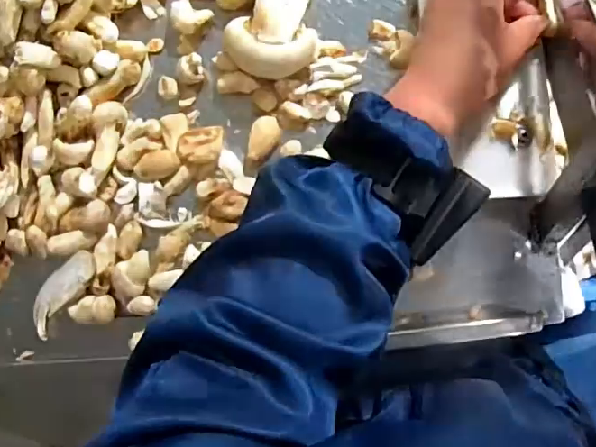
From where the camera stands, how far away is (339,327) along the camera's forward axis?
31.2 cm

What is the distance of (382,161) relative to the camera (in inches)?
12.71

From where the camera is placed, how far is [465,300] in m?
0.409

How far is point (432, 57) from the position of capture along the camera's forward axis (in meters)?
0.336

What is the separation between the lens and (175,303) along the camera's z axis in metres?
0.295

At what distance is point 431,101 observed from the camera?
1.083 feet

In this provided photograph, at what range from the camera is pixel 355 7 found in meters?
0.421

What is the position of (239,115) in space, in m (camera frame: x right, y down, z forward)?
(-0.047, -0.081, 0.422)

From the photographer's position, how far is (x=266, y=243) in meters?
0.308

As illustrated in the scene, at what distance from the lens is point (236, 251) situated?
319 millimetres

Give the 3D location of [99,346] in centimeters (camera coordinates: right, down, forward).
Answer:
(-15.5, 8.8, 39.8)

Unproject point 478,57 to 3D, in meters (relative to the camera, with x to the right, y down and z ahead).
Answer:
(0.107, -0.104, 0.319)
